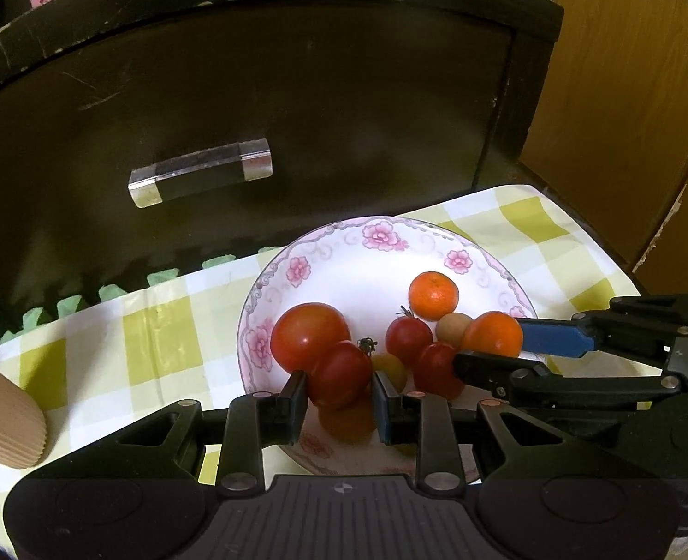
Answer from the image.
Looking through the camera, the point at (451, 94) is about 0.217 m away.
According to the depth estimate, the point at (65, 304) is 0.216 m from the camera.
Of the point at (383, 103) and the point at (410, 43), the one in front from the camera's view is the point at (410, 43).
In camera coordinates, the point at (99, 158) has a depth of 0.163 m.
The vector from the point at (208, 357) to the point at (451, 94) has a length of 0.248 m.
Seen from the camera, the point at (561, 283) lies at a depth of 0.254 m.
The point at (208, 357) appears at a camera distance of 0.205 m.
